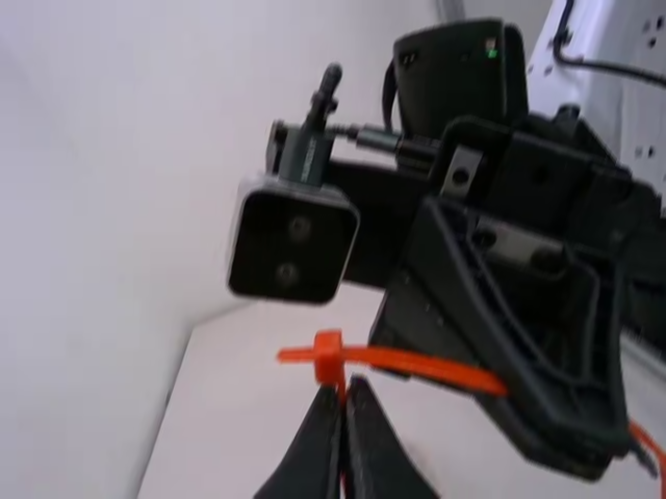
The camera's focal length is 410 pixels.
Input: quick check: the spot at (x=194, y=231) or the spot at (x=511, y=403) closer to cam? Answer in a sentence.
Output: Between the spot at (x=194, y=231) and the spot at (x=511, y=403), the lens is nearest to the spot at (x=511, y=403).
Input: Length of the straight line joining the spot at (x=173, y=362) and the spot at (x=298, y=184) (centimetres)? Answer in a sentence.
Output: Between the spot at (x=173, y=362) and the spot at (x=298, y=184), the distance is 82.0 centimeters.
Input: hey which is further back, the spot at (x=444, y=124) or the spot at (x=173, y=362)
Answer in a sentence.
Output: Of the pair the spot at (x=444, y=124) and the spot at (x=173, y=362), the one farther out is the spot at (x=173, y=362).
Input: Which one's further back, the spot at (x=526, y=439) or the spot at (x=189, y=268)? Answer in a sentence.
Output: Of the spot at (x=526, y=439) and the spot at (x=189, y=268), the more remote from the camera is the spot at (x=189, y=268).
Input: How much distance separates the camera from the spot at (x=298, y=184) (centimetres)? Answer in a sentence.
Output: From where the picture was taken, the spot at (x=298, y=184) is about 14.3 centimeters away.
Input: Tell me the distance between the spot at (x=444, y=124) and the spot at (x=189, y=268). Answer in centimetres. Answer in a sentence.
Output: The segment joining the spot at (x=444, y=124) and the spot at (x=189, y=268) has a length of 83.8 centimeters.
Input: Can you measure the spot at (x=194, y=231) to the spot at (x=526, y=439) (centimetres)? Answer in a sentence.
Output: The distance from the spot at (x=194, y=231) to the spot at (x=526, y=439) is 90.5 centimeters.
